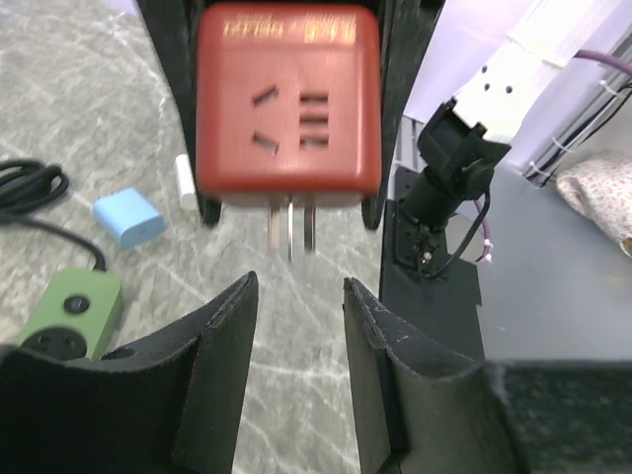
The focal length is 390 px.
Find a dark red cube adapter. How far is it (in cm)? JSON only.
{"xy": [290, 135], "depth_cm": 11.2}
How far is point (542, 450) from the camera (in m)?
0.029
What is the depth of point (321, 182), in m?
0.113
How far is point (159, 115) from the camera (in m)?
0.485
